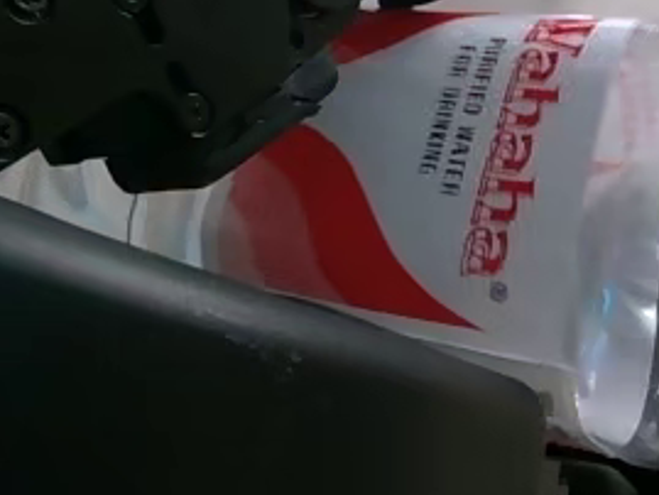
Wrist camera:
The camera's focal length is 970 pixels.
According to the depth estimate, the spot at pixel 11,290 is 5.9 centimetres from the camera.
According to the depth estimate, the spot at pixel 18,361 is 5.9 centimetres from the camera.
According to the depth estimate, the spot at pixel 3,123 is 8.0 centimetres from the camera.
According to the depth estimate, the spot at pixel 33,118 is 8.1 centimetres from the camera.
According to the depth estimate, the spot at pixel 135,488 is 6.3 centimetres from the camera.
